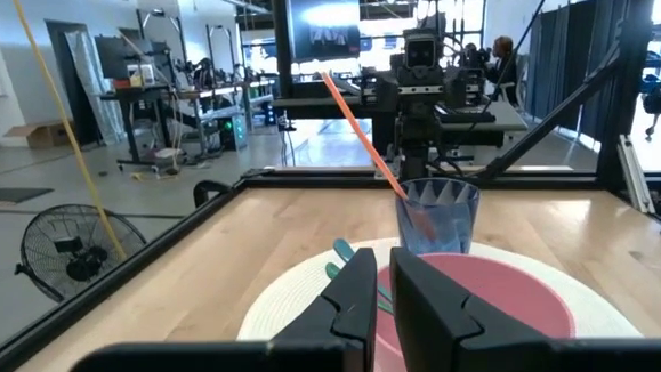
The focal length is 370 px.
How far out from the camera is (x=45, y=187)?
4.185 m

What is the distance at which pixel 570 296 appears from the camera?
37.3 centimetres

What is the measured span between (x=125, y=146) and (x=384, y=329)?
615.7 centimetres

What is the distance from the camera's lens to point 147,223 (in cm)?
305.4

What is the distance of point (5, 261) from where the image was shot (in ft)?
8.378

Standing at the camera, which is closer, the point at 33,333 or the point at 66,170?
the point at 33,333

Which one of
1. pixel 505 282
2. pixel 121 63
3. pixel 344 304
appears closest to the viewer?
pixel 344 304

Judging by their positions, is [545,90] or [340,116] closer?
[340,116]

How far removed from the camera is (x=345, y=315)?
0.065m

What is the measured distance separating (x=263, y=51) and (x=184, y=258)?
5.412m

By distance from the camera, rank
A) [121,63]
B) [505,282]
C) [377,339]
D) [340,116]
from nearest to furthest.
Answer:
[377,339]
[505,282]
[340,116]
[121,63]

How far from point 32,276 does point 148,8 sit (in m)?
4.654

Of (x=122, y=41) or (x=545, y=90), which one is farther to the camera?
(x=122, y=41)

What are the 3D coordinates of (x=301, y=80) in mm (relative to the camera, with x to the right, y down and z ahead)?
(-93, -348, 1236)

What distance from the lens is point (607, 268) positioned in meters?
0.422

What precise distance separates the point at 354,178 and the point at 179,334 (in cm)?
49.0

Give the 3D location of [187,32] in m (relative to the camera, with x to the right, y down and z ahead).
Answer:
(-2.015, -2.170, 5.342)

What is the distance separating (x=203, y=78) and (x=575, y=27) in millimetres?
4433

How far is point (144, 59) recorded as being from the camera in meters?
4.541

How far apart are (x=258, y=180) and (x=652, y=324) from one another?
2.243ft

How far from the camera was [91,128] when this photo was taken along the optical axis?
5.421m

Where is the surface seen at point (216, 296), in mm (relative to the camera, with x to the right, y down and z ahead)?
(-131, 127, 426)

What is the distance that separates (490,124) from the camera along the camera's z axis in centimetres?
103.6
